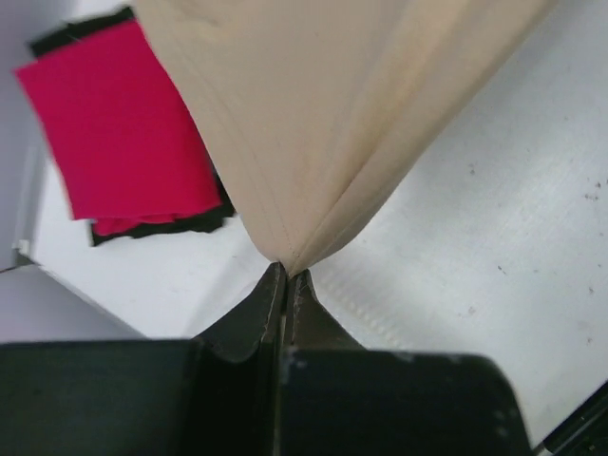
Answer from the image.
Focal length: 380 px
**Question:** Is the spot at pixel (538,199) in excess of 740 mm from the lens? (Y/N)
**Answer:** N

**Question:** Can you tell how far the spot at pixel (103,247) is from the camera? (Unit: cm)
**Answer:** Around 52.4 cm.

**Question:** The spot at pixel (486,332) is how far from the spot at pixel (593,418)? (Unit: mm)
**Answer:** Straight line: 130 mm.

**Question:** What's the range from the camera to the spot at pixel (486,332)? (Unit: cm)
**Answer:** Its depth is about 38.3 cm.

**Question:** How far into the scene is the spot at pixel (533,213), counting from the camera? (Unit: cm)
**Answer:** It's about 34.1 cm away.

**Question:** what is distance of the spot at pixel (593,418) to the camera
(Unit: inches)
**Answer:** I'd estimate 14.6 in.

